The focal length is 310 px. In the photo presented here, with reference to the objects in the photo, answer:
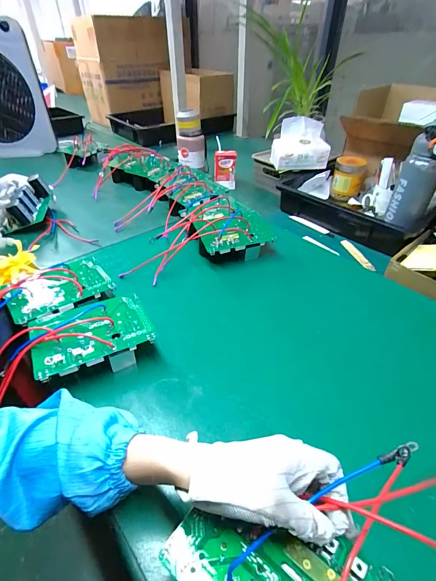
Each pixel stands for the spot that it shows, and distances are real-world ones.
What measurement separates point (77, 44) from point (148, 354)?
2499 millimetres

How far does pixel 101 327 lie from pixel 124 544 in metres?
0.26

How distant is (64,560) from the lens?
39.50 inches

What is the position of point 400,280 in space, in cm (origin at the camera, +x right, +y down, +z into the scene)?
(36.7, -2.0, 62.2)

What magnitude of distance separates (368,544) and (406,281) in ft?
1.55

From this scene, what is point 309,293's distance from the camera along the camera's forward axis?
663 mm

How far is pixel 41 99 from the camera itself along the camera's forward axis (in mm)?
1410

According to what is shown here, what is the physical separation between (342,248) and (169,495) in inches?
24.53

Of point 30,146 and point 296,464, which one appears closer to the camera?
point 296,464

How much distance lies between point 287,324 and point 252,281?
0.12 metres

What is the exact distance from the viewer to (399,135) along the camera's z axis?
2.894 ft

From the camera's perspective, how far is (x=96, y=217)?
890 mm

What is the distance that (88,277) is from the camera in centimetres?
54.6

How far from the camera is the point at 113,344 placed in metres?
0.42

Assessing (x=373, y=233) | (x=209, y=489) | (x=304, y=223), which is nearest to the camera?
(x=209, y=489)

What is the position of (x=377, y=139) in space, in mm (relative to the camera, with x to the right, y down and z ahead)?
(470, -446, 913)

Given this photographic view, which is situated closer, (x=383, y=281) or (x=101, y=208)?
(x=383, y=281)

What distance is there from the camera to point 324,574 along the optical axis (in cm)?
24.4

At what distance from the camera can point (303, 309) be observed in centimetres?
65.7

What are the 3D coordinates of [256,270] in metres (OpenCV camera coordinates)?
(0.083, -0.044, 0.675)

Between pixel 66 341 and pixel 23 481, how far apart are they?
0.18 m

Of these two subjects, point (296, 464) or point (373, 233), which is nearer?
point (296, 464)

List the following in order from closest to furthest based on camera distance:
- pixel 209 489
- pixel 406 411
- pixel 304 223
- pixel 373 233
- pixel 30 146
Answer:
pixel 209 489 → pixel 406 411 → pixel 373 233 → pixel 304 223 → pixel 30 146
